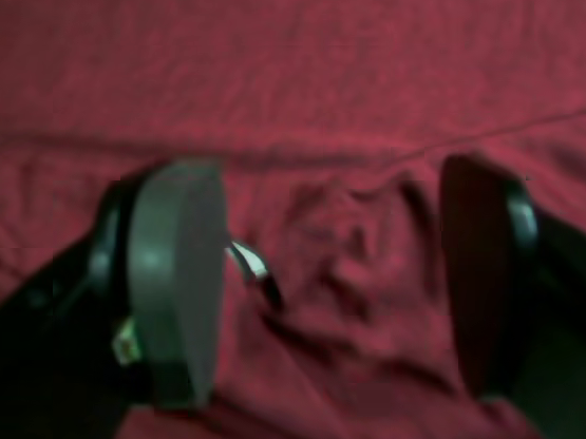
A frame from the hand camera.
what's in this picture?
A piece of dark red fabric with wrinkles and folds, seen between two dark, blurry gripper fingers.
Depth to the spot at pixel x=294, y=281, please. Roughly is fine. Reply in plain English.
Seen from the camera, the spot at pixel x=294, y=281 lies at a depth of 0.22 m.
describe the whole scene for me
Dark red cloth fills the view, fairly smooth at the top and bunched into folds lower down. Two dark gripper fingers come in from the left and right edges, both out of focus. A small pale patch shows just beside the left finger.
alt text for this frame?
Dark gripper fingers over crumpled dark red fabric.
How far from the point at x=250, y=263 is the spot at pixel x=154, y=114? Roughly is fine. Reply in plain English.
A string stretched from the spot at pixel x=154, y=114 to the point at x=250, y=263 would measure 0.07 m.
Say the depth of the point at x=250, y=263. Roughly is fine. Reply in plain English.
From where the picture was taken, the point at x=250, y=263 is about 0.22 m away.
